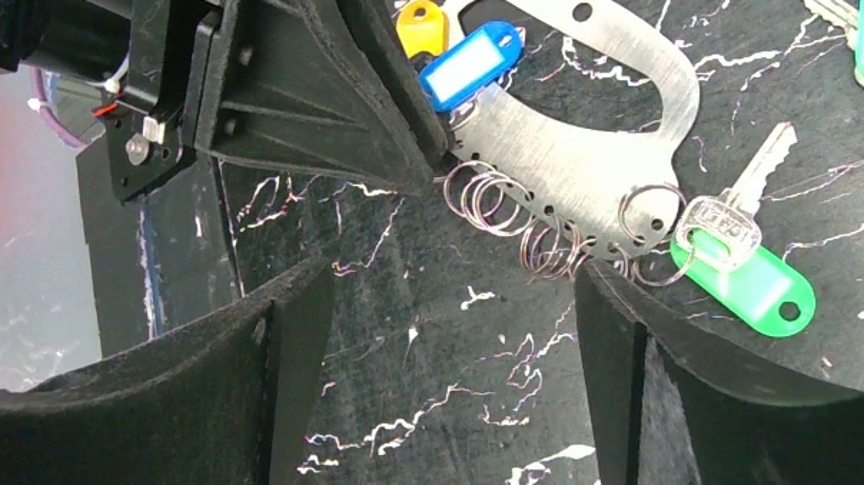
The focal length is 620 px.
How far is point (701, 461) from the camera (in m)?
0.07
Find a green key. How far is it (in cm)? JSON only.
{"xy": [750, 285], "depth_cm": 19.5}
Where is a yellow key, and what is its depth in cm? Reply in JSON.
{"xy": [422, 27], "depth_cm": 27.0}
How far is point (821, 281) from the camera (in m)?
0.19
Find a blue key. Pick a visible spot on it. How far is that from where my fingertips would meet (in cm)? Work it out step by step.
Where the fingertips would meet: at (450, 271), depth ~ 14.9 cm
Blue key: at (471, 65), depth ~ 25.2 cm
Ahead = object depth - fingertip depth = 25.2 - 14.9 = 10.3 cm
Right of the fingertips ~ 0.3 cm
Down from the fingertips ~ -7.1 cm
Distance = sqrt(ahead**2 + right**2 + down**2) = sqrt(10.3**2 + 0.3**2 + (-7.1)**2) = 12.5 cm
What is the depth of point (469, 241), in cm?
25.5
